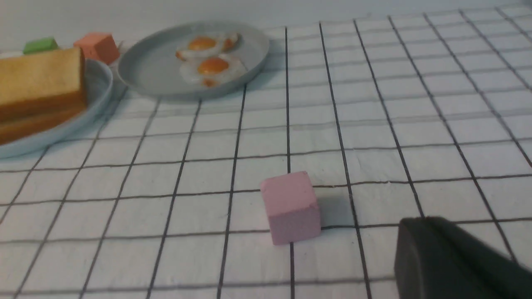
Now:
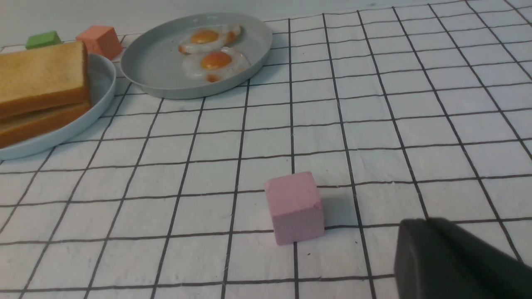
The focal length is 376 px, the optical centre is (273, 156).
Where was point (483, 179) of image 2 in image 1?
[478, 179]
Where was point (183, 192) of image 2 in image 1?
[179, 191]
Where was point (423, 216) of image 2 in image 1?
[420, 216]
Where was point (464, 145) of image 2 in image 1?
[460, 145]
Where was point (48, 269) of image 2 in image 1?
[40, 268]
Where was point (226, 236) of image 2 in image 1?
[222, 236]
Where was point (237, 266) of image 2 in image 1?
[233, 267]
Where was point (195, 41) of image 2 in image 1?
[192, 47]
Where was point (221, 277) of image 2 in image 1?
[217, 279]
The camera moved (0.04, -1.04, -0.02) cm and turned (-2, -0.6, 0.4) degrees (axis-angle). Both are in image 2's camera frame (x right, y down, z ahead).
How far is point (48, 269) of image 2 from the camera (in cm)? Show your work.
Match in image 1: (40, 268)
Lens distortion: small
Without the rotation = (40, 268) rotated by (2, 0.6, -0.4) degrees = (48, 255)
Parallax in y = 255 − 269 = -14 px
Pixels from centre = 255 − 156 = 99 px
Depth = (focal length × move down − pixels from centre × move ahead) / parallax = (376 × (-1.04) − 99 × (-0.02)) / (-14) = (-391.04 − (-1.98)) / (-14) = -389.06 / (-14) = 27.8 cm
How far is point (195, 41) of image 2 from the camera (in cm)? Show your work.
Match in image 1: (192, 47)
Lens distortion: small
Without the rotation = (192, 47) rotated by (2, 0.6, -0.4) degrees = (194, 33)
Parallax in y = 33 − 41 = -8 px, too small to triangulate
Depth by eye ≈ 48.7 cm
